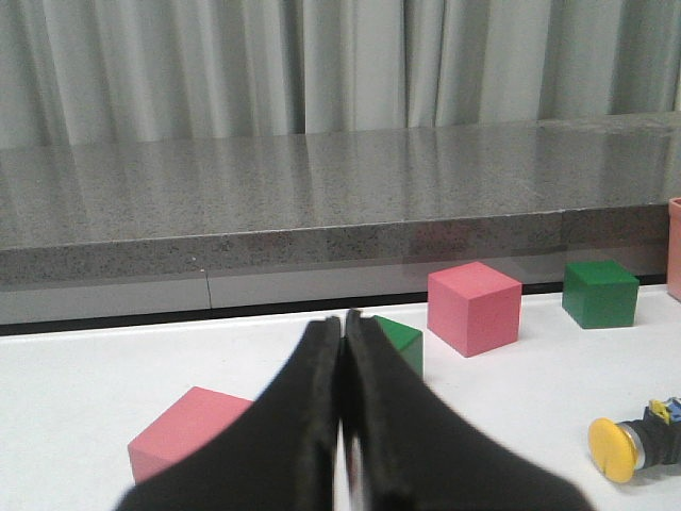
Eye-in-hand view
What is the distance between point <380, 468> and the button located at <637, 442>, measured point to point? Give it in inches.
Best guess: 13.2 in.
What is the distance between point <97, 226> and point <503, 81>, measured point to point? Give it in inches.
Best guess: 35.3 in.
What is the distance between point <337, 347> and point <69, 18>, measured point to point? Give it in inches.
Best guess: 45.0 in.
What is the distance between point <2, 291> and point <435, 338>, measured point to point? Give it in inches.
Best guess: 17.4 in.
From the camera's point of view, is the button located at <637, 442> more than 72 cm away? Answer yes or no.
No
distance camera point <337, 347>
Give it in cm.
Around 10.8 cm.
